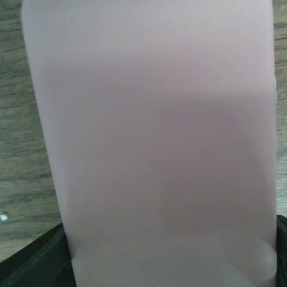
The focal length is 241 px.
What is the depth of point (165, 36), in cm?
6.5
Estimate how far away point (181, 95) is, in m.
0.068
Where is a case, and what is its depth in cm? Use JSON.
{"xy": [155, 134], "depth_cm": 7.0}
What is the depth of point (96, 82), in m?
0.067
